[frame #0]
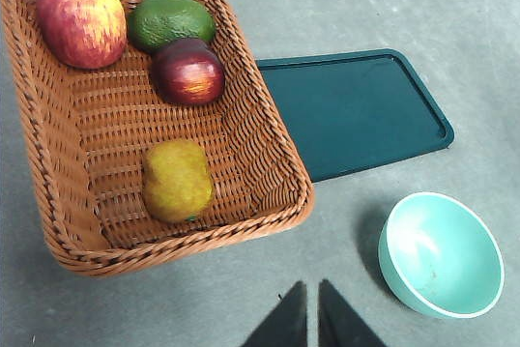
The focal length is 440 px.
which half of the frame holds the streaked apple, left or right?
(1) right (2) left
(2) left
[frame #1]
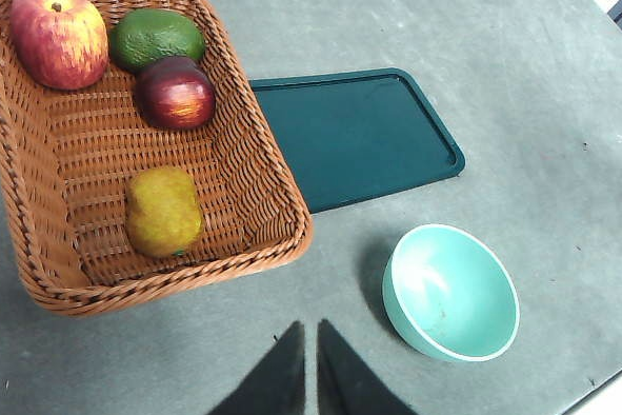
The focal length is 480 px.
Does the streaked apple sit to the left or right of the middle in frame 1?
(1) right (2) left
(2) left
